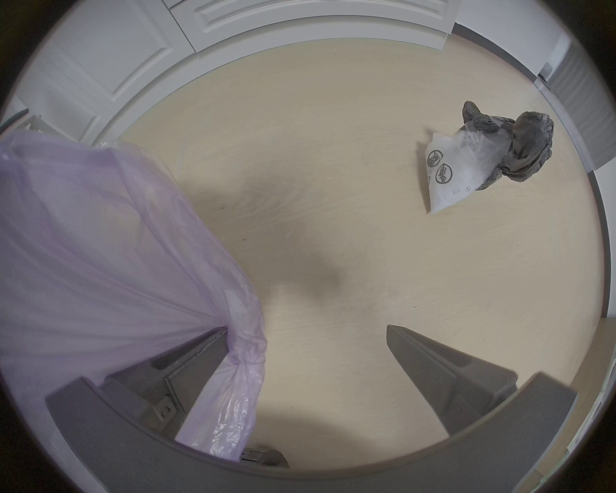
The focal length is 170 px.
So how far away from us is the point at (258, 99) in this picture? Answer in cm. 25.5
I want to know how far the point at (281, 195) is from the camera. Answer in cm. 21.6
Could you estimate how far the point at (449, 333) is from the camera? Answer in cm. 16.1
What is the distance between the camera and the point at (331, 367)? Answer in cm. 17.6
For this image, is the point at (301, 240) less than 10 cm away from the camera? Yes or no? No.
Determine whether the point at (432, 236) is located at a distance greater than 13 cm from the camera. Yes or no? Yes.
